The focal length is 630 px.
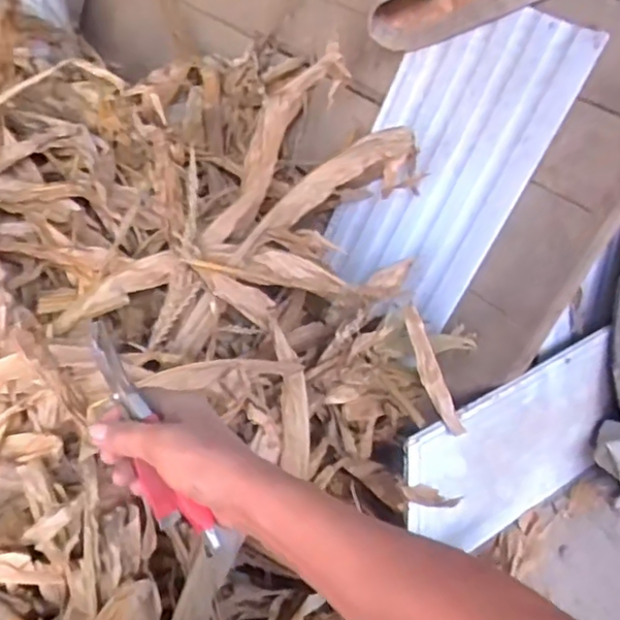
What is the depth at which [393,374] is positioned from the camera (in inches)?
36.62

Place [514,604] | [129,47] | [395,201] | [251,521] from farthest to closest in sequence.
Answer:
[129,47], [395,201], [251,521], [514,604]

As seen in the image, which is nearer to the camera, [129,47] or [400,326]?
[400,326]

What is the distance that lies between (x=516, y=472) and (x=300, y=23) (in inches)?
35.73

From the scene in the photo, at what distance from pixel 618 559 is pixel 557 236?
0.59m

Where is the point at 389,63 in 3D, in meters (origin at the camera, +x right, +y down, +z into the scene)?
(0.135, -0.417, 1.057)

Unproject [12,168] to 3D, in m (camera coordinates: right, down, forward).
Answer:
(-0.482, -0.229, 1.019)

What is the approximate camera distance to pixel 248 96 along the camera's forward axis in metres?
1.25

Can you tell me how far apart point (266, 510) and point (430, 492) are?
0.47 meters

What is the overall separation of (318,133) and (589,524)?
0.86 m

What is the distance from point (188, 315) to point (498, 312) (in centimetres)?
45.3

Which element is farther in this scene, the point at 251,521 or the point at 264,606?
the point at 264,606

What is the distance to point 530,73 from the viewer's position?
869 millimetres

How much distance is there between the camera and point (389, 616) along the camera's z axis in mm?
381

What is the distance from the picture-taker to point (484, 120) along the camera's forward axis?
3.039ft

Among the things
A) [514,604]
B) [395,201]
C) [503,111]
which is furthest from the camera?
[395,201]

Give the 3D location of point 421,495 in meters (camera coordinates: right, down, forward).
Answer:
(0.150, 0.251, 0.843)

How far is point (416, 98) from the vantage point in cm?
102.0

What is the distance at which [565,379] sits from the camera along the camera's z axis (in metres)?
1.00

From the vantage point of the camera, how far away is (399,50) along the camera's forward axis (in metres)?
1.03

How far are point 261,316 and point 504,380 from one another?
0.38 m

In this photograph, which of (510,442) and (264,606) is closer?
(264,606)

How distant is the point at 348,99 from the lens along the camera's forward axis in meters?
1.14
